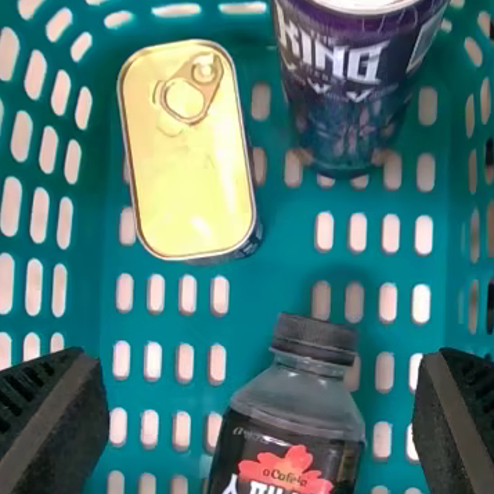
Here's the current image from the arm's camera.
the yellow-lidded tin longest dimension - 10.2 centimeters
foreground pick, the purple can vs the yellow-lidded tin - the purple can
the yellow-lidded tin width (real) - 5.6 centimeters
